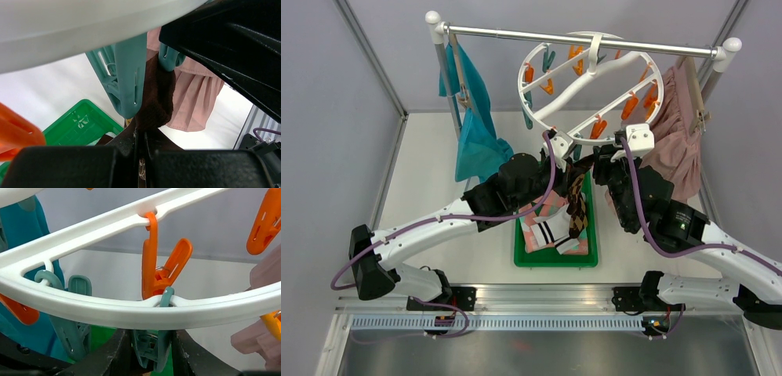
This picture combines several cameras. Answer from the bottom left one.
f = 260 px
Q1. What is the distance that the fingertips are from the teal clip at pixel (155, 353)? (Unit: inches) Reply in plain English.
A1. The teal clip at pixel (155, 353) lies roughly 0.6 in from the fingertips.

